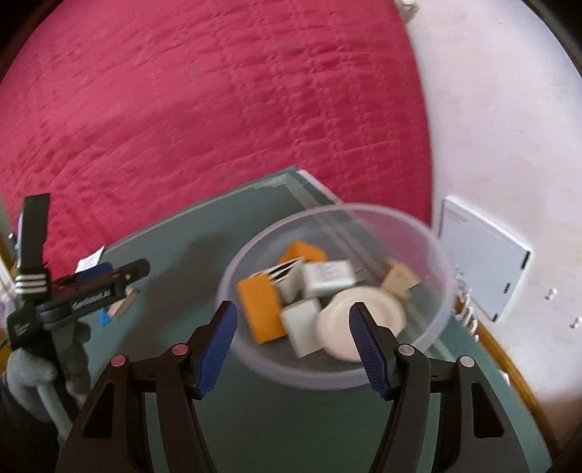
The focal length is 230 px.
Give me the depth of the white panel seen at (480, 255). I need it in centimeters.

The white panel seen at (480, 255) sits about 56.7 cm away.

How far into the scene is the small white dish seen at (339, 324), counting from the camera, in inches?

Maybe 6.4 in.

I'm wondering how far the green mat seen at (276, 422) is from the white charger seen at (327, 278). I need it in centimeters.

~12.7 cm

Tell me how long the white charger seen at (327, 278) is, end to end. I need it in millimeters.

Around 48 mm long.

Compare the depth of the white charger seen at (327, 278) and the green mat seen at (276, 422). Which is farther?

I'd go with the white charger.

